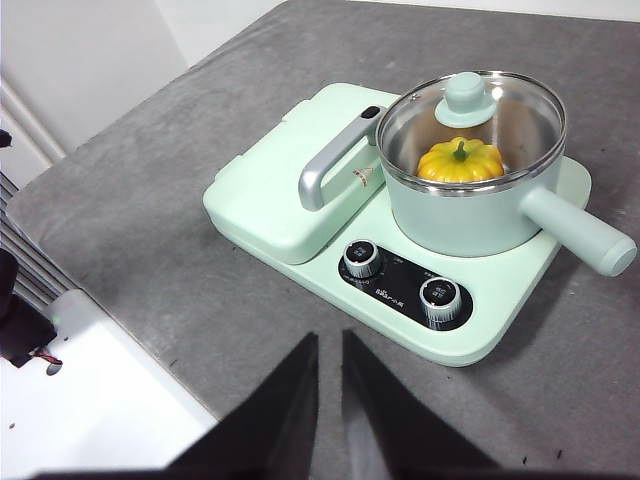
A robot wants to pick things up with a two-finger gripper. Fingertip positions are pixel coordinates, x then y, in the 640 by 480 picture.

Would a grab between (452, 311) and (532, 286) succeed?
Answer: No

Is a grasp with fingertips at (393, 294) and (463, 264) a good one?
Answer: No

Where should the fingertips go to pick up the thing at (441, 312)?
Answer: [[408, 305], [475, 300]]

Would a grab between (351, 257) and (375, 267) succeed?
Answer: No

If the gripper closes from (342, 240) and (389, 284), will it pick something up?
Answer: Yes

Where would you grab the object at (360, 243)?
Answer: [[336, 252], [391, 273]]

